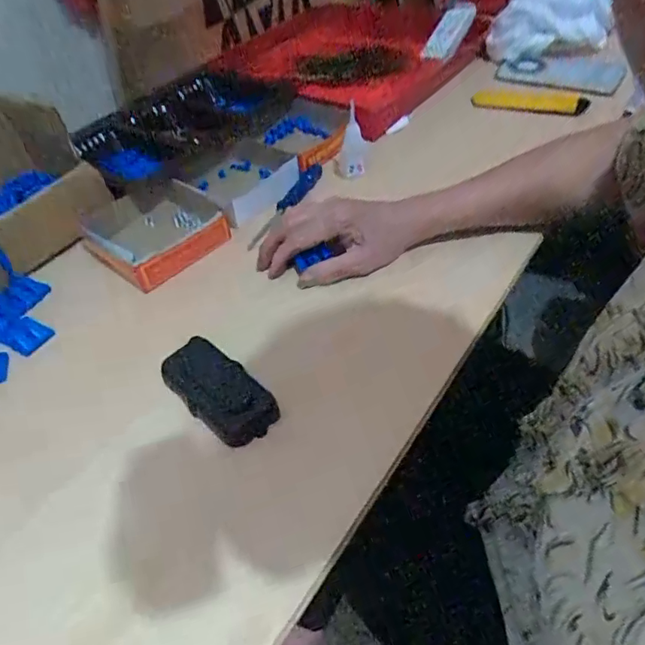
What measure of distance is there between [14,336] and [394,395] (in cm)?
37.0

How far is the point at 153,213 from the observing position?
22.71 inches

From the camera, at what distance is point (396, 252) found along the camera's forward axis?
0.527 meters

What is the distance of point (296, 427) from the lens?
51.9cm

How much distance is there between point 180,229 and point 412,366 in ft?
1.000

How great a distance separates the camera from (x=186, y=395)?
0.416 meters

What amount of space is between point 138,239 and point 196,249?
0.103 m

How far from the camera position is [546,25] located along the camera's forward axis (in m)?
0.831

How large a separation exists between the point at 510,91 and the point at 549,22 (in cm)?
13.9

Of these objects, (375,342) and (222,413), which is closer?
(222,413)

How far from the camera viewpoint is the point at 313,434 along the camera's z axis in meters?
0.525

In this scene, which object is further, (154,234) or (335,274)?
(154,234)

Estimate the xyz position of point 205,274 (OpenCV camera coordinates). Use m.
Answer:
(-0.130, -0.053, 0.582)

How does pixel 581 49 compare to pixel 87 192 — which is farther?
pixel 581 49

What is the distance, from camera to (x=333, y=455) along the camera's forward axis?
533 mm

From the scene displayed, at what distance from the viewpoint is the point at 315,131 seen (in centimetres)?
80.9

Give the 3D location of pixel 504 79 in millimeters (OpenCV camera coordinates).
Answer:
(283, -377, 814)

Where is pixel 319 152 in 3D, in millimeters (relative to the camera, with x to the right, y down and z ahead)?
(-4, -221, 683)

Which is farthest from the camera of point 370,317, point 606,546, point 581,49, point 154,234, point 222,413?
point 581,49

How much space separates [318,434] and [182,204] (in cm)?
29.3

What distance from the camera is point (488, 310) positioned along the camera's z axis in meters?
0.541

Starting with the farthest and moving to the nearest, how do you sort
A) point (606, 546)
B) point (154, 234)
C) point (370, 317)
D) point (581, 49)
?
point (581, 49)
point (154, 234)
point (370, 317)
point (606, 546)

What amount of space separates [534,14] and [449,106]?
9.50 inches
